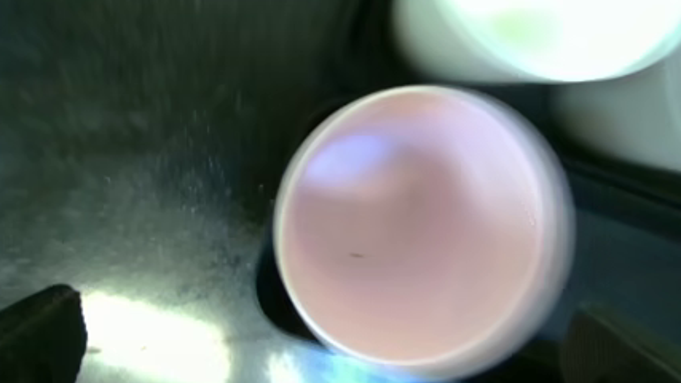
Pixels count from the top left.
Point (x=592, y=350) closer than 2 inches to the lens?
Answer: No
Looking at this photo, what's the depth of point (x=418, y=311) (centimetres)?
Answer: Approximately 15.9 centimetres
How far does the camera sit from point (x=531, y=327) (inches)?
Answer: Approximately 9.4 inches
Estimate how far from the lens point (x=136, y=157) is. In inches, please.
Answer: Approximately 8.2 inches
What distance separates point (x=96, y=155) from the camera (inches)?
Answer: Approximately 8.1 inches
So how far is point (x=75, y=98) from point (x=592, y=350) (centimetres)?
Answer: Approximately 19.9 centimetres
